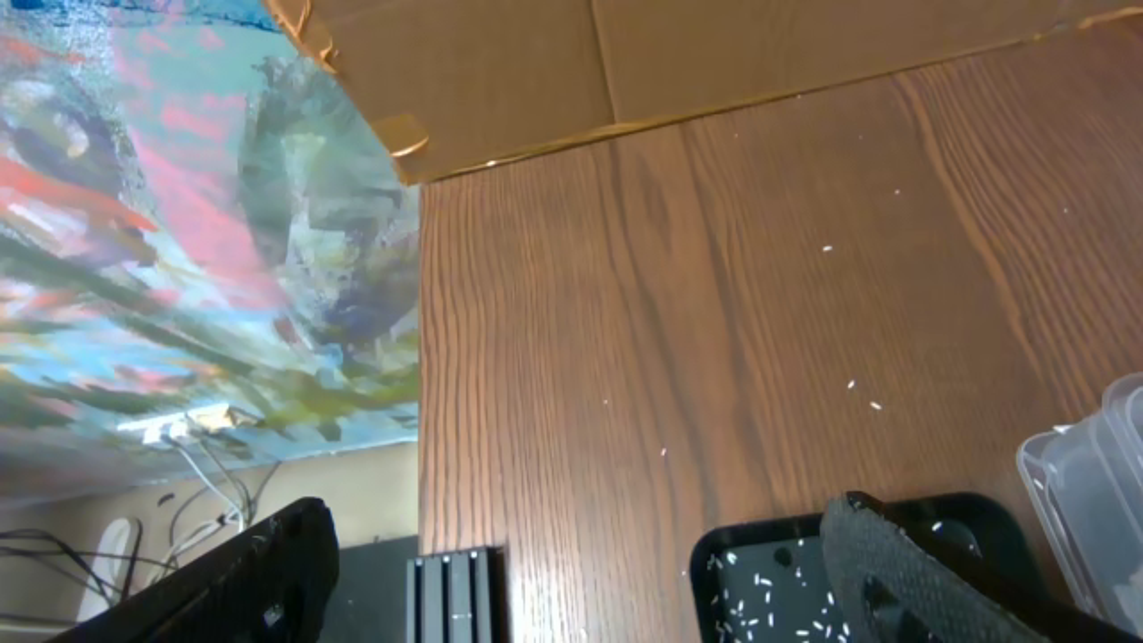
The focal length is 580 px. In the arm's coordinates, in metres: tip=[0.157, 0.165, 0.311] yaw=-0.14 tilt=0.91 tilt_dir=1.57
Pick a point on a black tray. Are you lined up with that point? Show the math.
Black tray: pixel (759, 583)
Where the gripper would land if lowered vertically: (657, 581)
Gap right in the image ≈ 0.066 m
Gap up in the image ≈ 0.000 m
Image right, in the arm's axes = (cos(yaw), sin(yaw)) = (cos(-0.14), sin(-0.14)) = (0.990, -0.140)
Image up, in the arm's axes = (-sin(yaw), cos(yaw)) = (0.140, 0.990)
Move = gap right × image right + gap up × image up = 0.066 × (0.990, -0.140) + 0.000 × (0.140, 0.990) = (0.065, -0.009) m
Goal = tip + move = (0.157, 0.165) + (0.065, -0.009) = (0.222, 0.156) m
Length of the move = √(0.065² + (-0.009)²) = 0.066 m
Lined up (within 0.02 m)? 0.066 ≥ 0.02, so no
